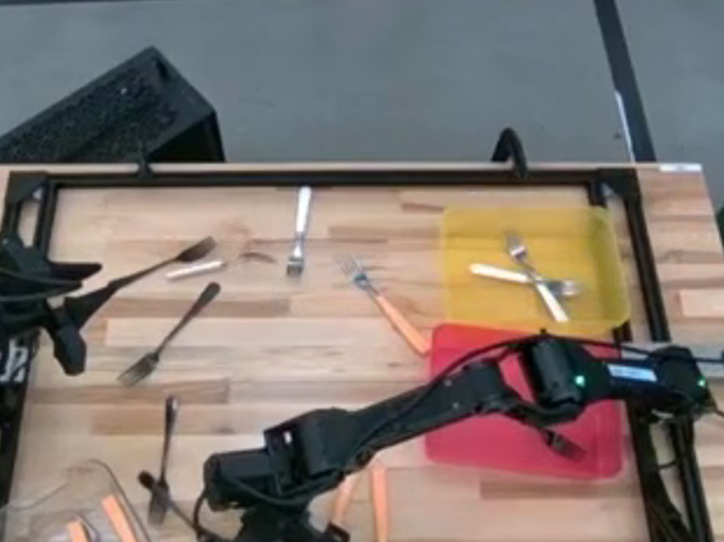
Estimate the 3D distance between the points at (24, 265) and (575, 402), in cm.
56.9
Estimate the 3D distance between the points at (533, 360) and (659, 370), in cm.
22.5
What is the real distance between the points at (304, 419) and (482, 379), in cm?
19.1
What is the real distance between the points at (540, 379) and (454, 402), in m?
0.094
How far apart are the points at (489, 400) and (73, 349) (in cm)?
42.4
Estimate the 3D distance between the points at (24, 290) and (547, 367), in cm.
53.3
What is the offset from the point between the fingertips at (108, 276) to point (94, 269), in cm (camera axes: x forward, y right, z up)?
-0.3, -1.6, 0.8
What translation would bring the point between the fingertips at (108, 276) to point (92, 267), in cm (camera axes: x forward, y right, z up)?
-0.8, -1.7, 1.1
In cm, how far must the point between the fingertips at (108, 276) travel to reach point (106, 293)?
3.1
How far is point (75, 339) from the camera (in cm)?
77.7
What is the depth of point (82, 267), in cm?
86.4
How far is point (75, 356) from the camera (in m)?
0.775
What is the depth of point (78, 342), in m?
0.777
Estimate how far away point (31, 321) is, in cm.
79.8
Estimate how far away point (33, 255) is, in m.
0.769
